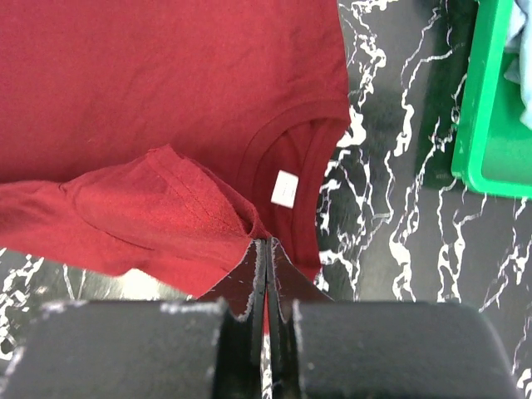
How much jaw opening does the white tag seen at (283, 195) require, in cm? 2.2
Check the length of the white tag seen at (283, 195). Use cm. 3.4
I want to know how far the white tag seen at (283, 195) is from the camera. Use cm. 34.4
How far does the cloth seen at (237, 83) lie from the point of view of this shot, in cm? 34.2
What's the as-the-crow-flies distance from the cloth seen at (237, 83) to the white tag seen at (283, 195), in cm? 12.8
